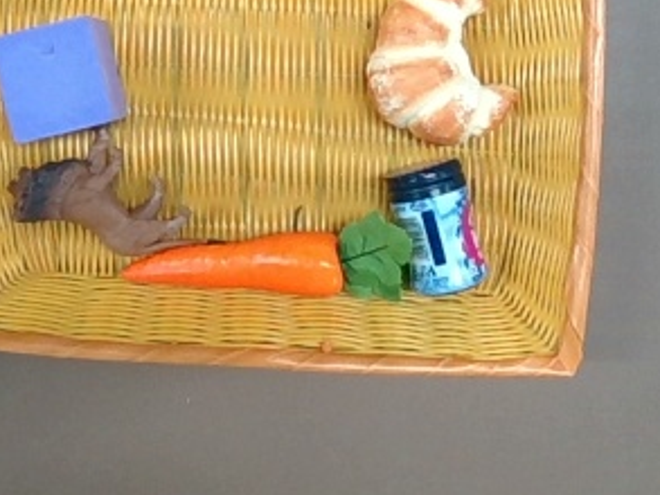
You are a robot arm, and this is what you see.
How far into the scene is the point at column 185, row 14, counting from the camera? The distance between the lens and the point at column 185, row 14 is 54.2 centimeters.
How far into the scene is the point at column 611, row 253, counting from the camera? The distance between the lens and the point at column 611, row 253 is 57.3 centimeters.
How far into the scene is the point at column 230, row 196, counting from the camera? The distance between the lens and the point at column 230, row 196 is 56.4 centimeters.
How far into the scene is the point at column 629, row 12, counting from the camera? The distance between the lens and the point at column 629, row 12 is 54.6 centimeters.
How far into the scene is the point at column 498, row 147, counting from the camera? The distance between the lens and the point at column 498, row 147 is 55.4 centimeters.
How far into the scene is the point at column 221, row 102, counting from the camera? The distance between the lens and the point at column 221, row 102 is 55.3 centimeters.
